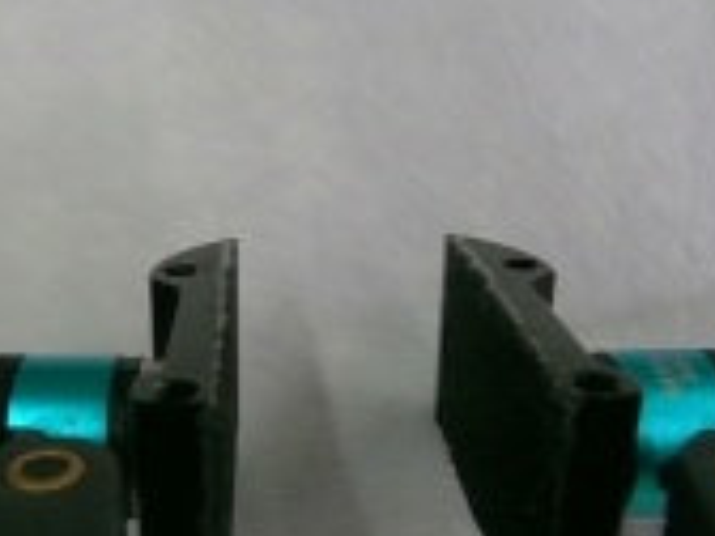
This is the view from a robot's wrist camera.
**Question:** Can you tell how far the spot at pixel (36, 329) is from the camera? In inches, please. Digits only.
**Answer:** 6.3

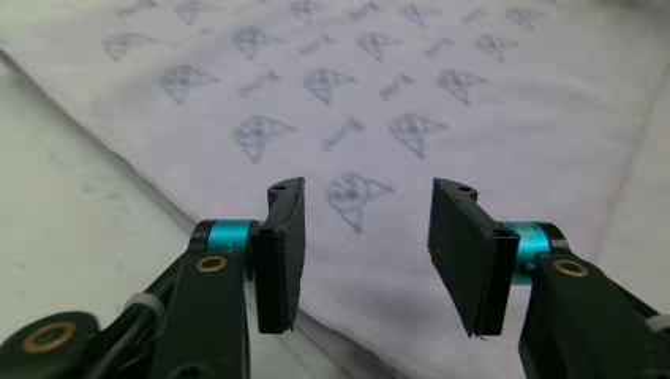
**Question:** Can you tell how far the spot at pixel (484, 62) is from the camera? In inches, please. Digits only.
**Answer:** 8.6

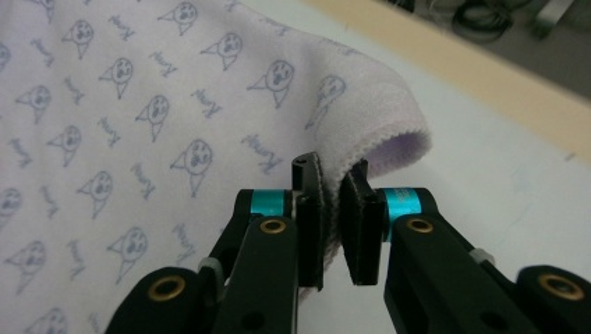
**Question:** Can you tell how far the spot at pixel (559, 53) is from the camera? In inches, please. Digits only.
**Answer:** 41.9

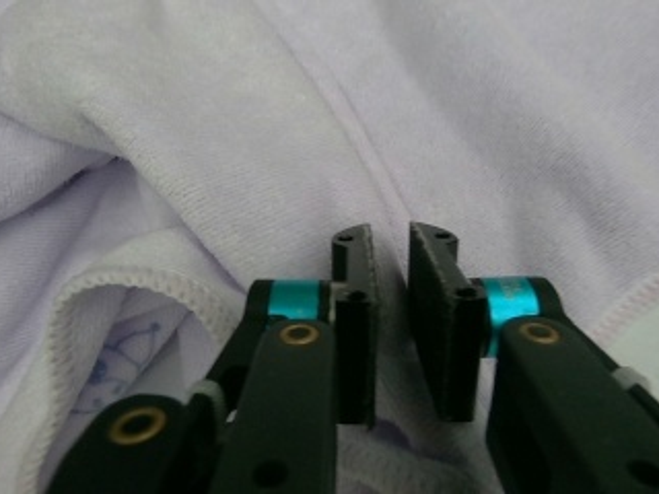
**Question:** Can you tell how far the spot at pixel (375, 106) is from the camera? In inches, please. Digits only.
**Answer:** 6.0

